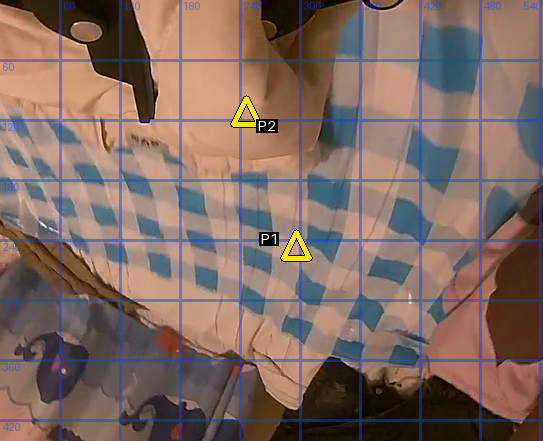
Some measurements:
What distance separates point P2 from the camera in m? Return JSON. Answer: {"estimate_m": 0.08}
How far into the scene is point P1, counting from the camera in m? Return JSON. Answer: {"estimate_m": 0.62}
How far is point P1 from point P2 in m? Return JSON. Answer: {"estimate_m": 0.55}
